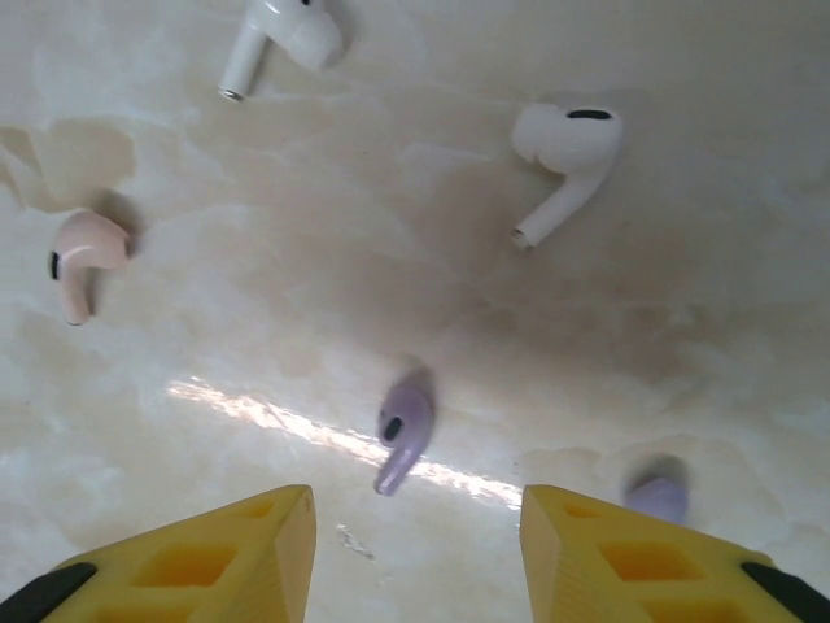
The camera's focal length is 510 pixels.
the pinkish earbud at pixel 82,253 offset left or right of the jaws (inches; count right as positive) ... -3.3
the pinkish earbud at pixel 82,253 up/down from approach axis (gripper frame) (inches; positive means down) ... -1.2
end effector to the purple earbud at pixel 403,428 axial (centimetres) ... 3.9
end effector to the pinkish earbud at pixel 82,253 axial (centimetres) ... 5.3
